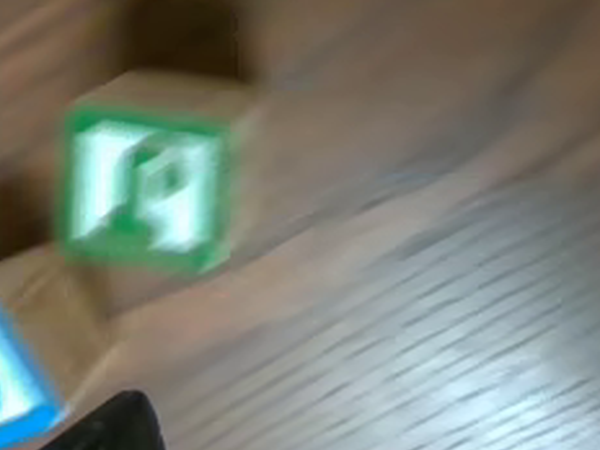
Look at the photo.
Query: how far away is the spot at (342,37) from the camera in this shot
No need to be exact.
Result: Roughly 18 centimetres
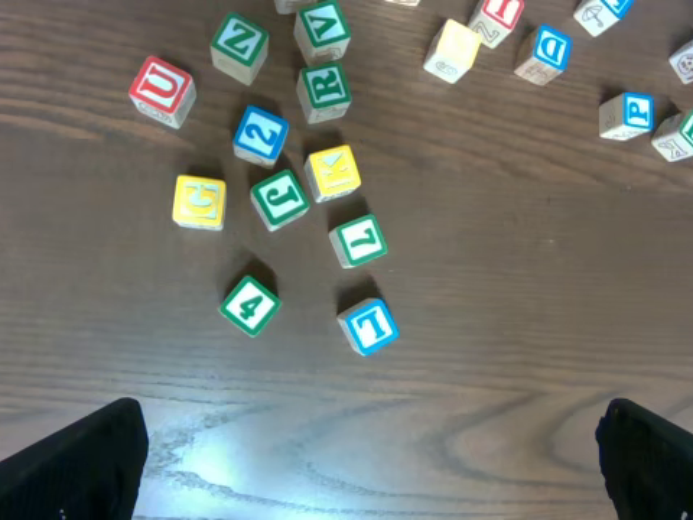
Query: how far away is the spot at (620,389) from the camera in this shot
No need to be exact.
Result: Roughly 40 centimetres
